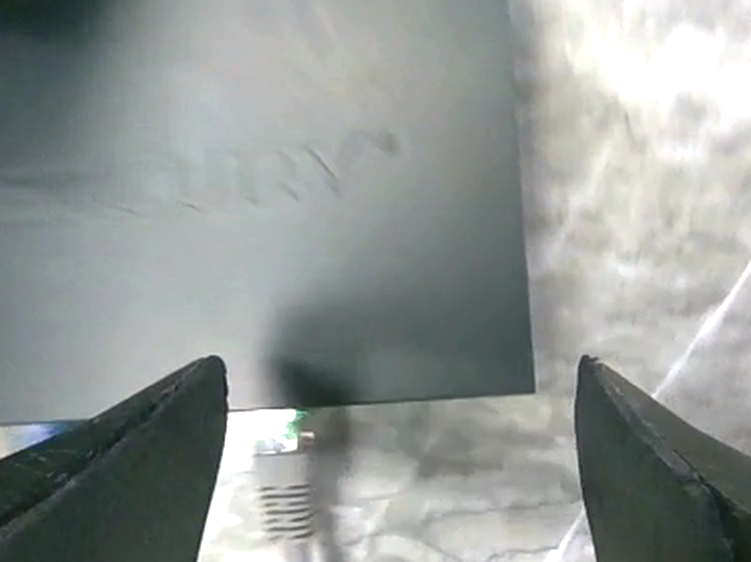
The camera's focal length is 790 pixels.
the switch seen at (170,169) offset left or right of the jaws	left 4.9 cm
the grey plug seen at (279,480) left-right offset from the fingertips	left 3.1 cm
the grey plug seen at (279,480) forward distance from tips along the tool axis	0.7 cm
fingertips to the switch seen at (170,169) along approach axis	4.4 cm
